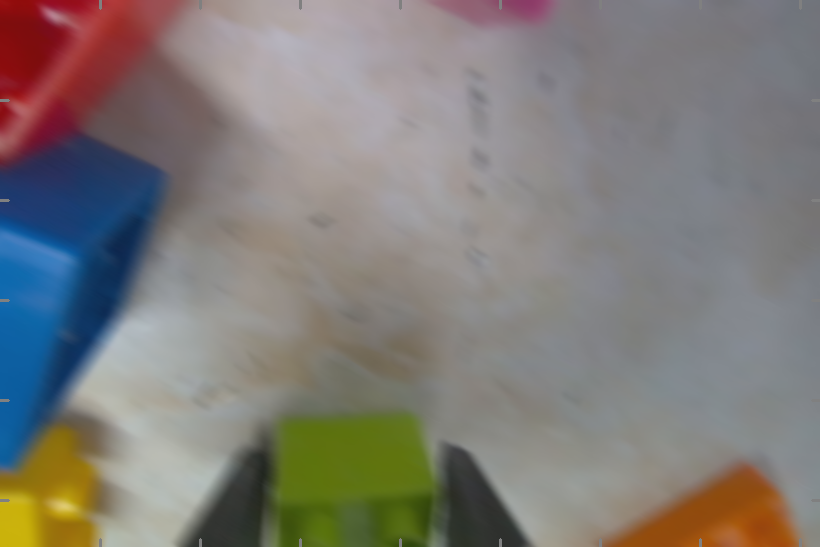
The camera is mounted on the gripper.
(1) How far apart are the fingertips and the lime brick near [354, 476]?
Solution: 1.5 cm.
